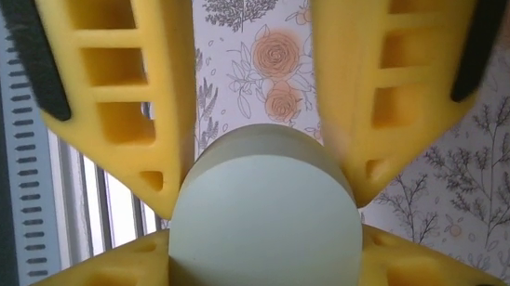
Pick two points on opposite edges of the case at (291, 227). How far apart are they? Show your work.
Actual span ≈ 3.7 cm
Endpoints: (170, 227), (361, 227)
Apparent span = 361 - 170 = 191 px
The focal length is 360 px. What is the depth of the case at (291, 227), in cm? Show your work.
Depth = focal length * actual span / apparent span = 360 * 3.7 / 191 = 7.0 cm
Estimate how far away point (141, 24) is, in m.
0.061
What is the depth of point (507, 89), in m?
0.290
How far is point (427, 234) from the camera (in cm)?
29.1
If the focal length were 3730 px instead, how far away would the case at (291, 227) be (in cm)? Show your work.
Depth = focal length * actual span / apparent span = 3730 * 3.7 / 191 = 72.3 cm
